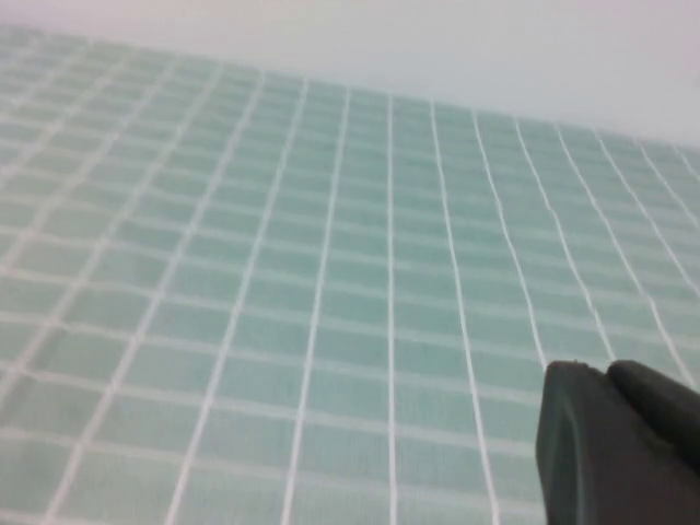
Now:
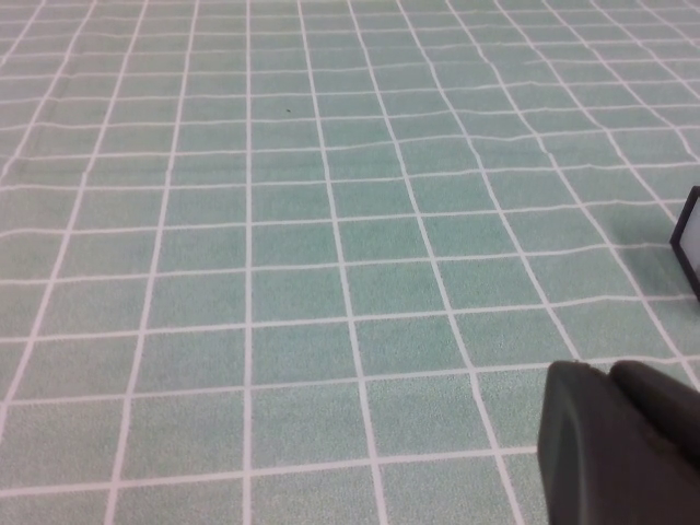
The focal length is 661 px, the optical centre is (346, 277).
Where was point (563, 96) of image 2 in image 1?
[616, 257]
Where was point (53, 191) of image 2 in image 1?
[150, 255]
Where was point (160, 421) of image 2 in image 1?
[212, 493]
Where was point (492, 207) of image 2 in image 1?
[535, 351]
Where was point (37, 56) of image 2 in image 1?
[153, 123]
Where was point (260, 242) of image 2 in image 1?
[322, 340]
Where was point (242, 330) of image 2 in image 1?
[294, 422]
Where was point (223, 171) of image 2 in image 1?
[299, 265]
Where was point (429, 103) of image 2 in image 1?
[491, 238]
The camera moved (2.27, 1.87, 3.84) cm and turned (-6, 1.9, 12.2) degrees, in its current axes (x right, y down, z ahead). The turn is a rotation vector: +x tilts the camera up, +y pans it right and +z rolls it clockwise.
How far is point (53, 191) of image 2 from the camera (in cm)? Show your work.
In image 1: (150, 255)
Lens distortion: small
Without the rotation = (150, 255) rotated by (6, -1.9, -12.2) degrees = (117, 230)
Shift in x = 117 - 53 = 64 px
Pixels from centre = 117 - 346 = -229 px
Depth = (focal length * move right - pixels from centre * move ahead) / shift = (661 * 2.27 - (-229) * 3.84) / 64 = (1500.47 - (-879.36)) / 64 = 2379.83 / 64 = 37.2 cm
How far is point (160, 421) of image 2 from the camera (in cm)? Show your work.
In image 1: (212, 493)
Lens distortion: small
Without the rotation = (212, 493) rotated by (6, -1.9, -12.2) degrees = (234, 445)
Shift in x = 234 - 160 = 74 px
Pixels from centre = 234 - 346 = -112 px
Depth = (focal length * move right - pixels from centre * move ahead) / shift = (661 * 2.27 - (-112) * 3.84) / 74 = (1500.47 - (-430.08)) / 74 = 1930.55 / 74 = 26.1 cm
